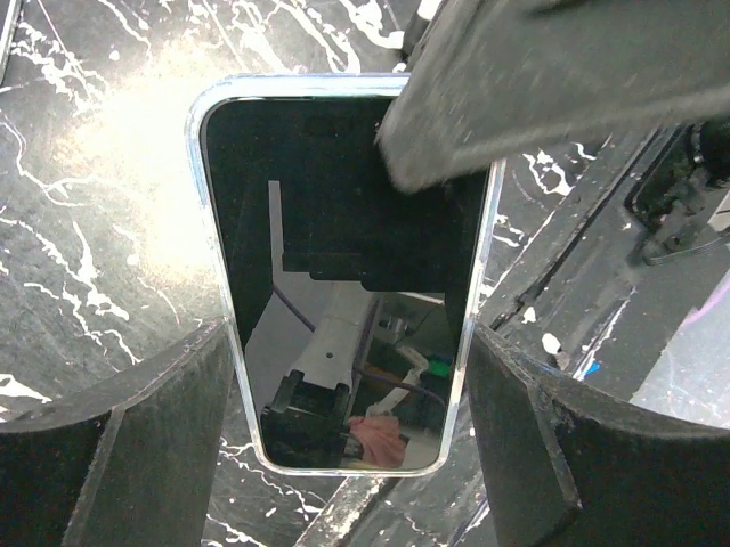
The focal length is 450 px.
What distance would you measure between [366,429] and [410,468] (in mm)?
27

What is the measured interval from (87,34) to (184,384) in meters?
0.272

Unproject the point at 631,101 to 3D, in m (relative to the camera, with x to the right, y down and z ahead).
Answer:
(0.046, -0.029, 0.074)

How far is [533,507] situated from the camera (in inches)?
3.45

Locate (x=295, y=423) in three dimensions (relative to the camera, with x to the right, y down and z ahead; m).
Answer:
(-0.021, 0.051, 0.156)

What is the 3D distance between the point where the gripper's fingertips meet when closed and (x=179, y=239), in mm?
172

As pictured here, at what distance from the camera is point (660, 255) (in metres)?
0.364

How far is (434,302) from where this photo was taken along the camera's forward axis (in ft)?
0.428

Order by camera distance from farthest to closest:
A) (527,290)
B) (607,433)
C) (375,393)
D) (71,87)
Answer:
(527,290) → (71,87) → (375,393) → (607,433)

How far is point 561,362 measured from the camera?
1.126 feet

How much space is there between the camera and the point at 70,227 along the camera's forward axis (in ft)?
0.860

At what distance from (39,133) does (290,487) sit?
26.5 cm

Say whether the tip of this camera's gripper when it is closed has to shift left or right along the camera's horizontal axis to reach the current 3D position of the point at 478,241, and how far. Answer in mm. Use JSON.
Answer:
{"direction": "right", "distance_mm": 34}

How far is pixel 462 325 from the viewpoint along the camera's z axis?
0.134m

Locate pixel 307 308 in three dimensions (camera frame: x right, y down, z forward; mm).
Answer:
(-15, 9, 132)

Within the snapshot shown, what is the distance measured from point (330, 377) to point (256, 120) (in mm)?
85

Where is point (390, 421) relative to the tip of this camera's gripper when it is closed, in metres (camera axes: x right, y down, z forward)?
(0.014, 0.032, 0.007)

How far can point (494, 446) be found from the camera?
0.112 m

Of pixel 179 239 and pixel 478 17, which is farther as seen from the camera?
pixel 179 239

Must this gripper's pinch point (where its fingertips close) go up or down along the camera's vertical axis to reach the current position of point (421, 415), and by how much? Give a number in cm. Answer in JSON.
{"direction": "down", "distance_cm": 3.0}

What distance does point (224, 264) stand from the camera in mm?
119

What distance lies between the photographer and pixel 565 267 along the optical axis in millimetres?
349

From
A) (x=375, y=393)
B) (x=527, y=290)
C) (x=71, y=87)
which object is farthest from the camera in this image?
(x=527, y=290)

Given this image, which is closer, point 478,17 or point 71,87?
point 478,17

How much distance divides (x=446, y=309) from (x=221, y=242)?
0.216 feet

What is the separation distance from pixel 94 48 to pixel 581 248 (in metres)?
0.368

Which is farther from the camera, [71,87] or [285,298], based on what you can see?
[71,87]
